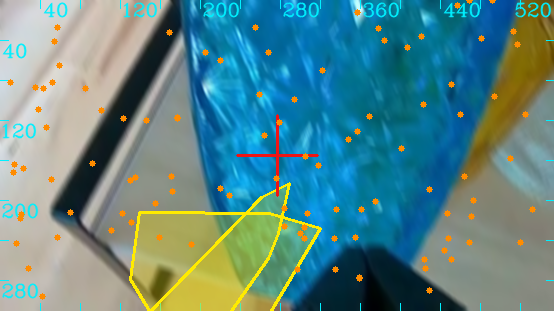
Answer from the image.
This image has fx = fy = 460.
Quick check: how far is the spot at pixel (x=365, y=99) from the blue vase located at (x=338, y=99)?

I'd say 0.006 m.

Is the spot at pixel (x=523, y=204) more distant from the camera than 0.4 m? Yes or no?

No.

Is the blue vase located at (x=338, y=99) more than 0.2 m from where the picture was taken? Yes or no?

No.

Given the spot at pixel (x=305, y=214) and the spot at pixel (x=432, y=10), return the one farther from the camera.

The spot at pixel (x=305, y=214), I'd say.

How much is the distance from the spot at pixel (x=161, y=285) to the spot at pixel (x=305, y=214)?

About 0.248 m apart.

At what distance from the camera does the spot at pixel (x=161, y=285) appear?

Depth: 0.331 m.

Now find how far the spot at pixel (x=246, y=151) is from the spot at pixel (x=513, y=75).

Roughly 0.096 m.

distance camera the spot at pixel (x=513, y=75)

Maybe 0.145 m.

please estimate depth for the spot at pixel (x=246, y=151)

Close to 0.111 m.

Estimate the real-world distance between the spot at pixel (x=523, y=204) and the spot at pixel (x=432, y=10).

About 0.159 m, straight-line.

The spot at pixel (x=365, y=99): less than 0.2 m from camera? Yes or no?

Yes.

